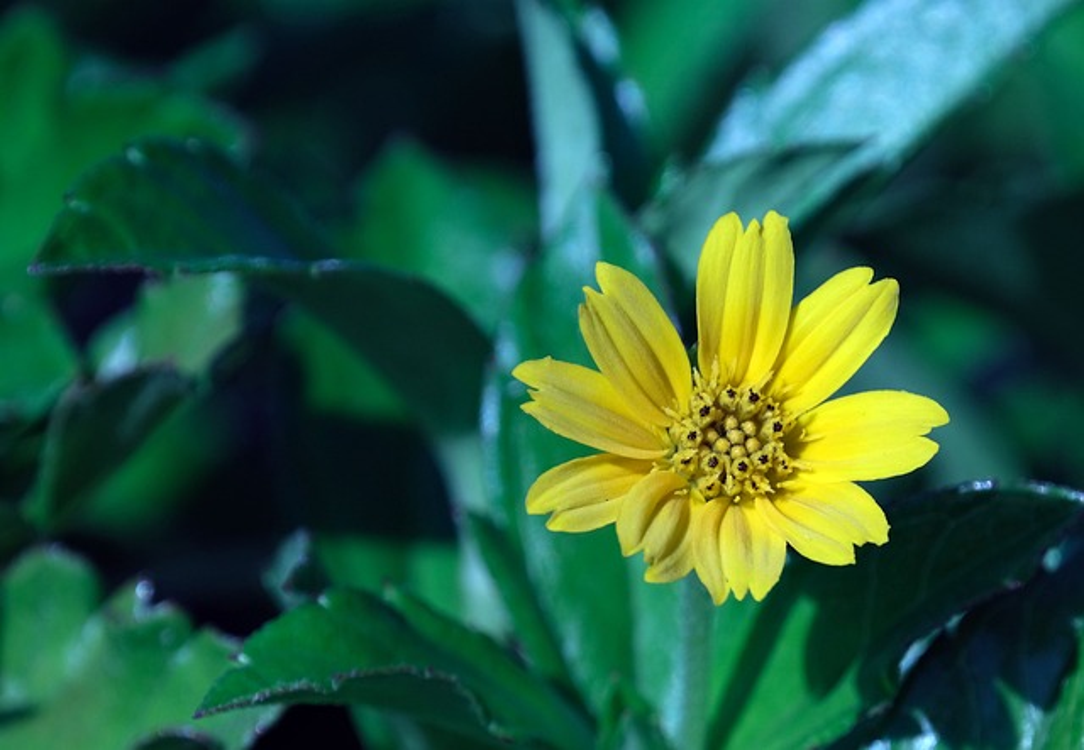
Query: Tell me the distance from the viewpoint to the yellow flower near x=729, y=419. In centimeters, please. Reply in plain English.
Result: Around 12.9 cm.
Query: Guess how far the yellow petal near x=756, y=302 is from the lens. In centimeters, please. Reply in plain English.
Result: Roughly 12.6 cm.
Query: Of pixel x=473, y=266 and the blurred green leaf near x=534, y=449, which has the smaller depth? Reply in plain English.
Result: It looks like the blurred green leaf near x=534, y=449 is nearer.
